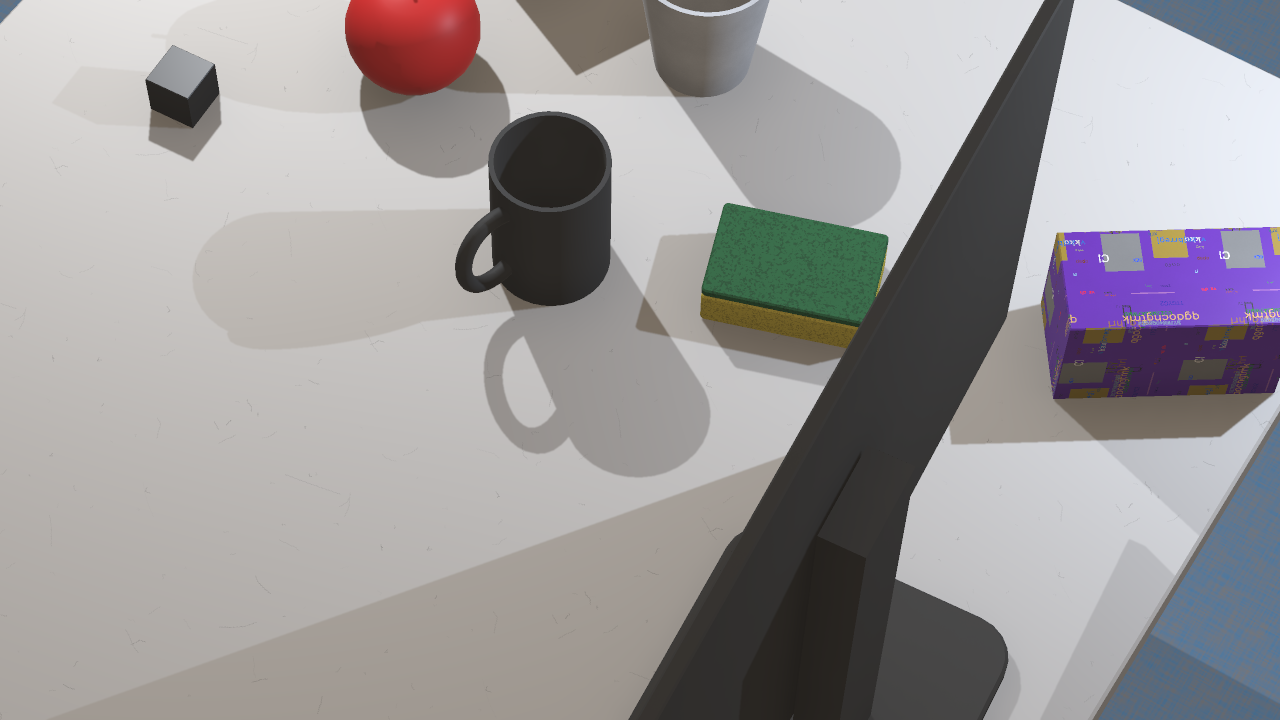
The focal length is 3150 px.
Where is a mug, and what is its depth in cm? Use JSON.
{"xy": [541, 237], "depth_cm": 179.2}
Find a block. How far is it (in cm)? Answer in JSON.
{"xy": [182, 86], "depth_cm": 189.5}
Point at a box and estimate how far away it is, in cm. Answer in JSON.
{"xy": [1163, 312], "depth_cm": 176.6}
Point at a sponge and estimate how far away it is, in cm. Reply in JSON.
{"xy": [792, 275], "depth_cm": 182.8}
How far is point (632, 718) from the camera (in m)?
1.702
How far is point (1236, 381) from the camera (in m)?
1.815
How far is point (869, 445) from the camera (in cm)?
149.7
